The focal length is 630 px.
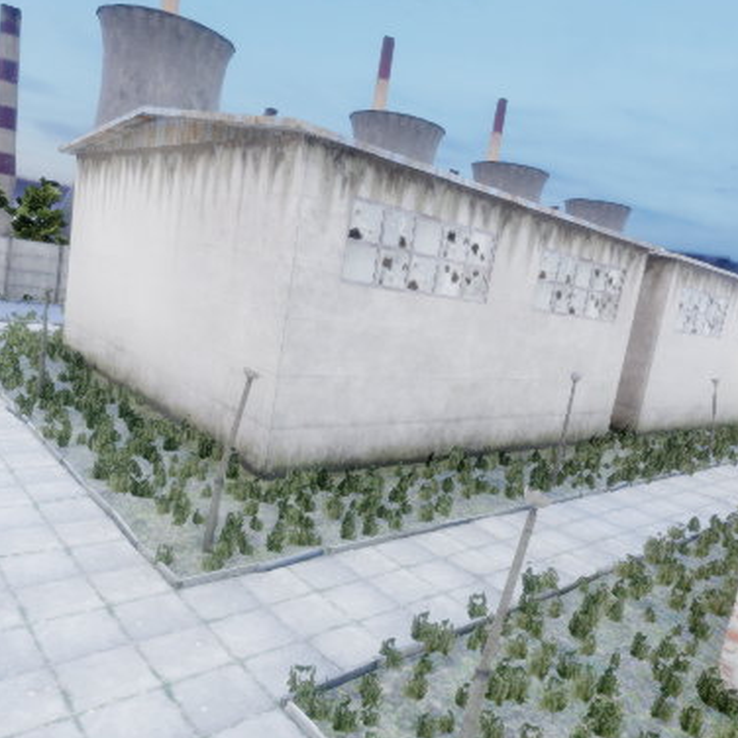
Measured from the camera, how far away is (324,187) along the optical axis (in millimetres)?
14438

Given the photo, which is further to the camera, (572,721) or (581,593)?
(581,593)

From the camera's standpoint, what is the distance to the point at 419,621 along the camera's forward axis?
8.99m

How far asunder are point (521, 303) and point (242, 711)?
15443 millimetres

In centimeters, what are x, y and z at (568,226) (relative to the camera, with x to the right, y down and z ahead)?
(670, -475, 2077)

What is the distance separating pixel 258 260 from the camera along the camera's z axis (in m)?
15.4

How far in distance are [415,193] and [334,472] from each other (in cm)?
751

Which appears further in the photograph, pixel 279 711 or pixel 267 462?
pixel 267 462

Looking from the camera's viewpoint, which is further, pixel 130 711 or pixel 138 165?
pixel 138 165

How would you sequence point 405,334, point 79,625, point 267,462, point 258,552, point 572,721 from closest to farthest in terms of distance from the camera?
point 572,721
point 79,625
point 258,552
point 267,462
point 405,334

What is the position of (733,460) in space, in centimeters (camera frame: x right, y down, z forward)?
(1498, 374, 2496)

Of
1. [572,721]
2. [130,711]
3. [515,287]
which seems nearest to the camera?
[130,711]

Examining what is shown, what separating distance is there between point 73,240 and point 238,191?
13.3 meters

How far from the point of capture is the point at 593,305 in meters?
26.1

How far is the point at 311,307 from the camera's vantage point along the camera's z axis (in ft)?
48.9

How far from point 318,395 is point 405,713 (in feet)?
29.0

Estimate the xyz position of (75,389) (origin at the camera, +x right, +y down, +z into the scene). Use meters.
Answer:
(-9.06, 0.65, 20.01)

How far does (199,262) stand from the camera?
58.4ft

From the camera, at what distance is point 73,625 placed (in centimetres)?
860

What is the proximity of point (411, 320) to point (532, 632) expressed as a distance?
9220mm

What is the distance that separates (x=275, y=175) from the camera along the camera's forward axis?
48.9 feet

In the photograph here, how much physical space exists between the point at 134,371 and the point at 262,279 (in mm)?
8195

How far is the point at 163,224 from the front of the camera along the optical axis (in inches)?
773
